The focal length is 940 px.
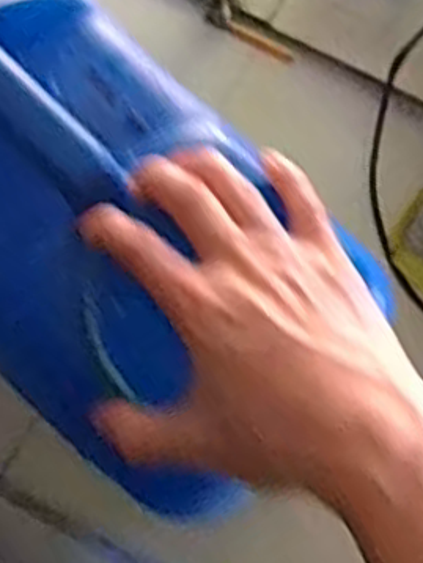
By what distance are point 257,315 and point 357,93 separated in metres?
0.586

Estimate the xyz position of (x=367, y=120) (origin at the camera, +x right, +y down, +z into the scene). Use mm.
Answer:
(152, -157, 905)

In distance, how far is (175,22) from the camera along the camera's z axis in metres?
0.905

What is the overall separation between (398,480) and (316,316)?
70 millimetres

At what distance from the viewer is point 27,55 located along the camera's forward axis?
0.476m

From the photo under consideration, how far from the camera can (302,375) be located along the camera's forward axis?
0.346 meters

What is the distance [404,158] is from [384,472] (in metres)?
0.580

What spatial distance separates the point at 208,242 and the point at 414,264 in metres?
0.473

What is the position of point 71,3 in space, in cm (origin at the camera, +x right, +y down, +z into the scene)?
(-7.8, -15.4, 51.2)

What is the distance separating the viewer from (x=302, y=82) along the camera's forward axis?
912mm

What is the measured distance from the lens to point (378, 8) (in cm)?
90.0

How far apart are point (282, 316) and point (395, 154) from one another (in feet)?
1.768

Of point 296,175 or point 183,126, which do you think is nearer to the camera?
point 296,175

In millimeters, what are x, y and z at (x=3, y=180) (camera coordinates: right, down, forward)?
(-103, -51, 471)

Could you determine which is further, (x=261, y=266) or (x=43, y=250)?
(x=43, y=250)

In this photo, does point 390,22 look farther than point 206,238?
Yes

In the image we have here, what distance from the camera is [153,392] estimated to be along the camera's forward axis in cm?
41.4

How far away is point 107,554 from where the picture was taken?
0.777 m

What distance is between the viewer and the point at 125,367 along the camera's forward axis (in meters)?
0.421

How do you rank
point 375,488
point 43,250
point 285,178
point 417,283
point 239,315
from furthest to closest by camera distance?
point 417,283, point 43,250, point 285,178, point 239,315, point 375,488

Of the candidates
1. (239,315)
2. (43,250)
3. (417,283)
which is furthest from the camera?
(417,283)

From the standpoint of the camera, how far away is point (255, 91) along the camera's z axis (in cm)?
92.3
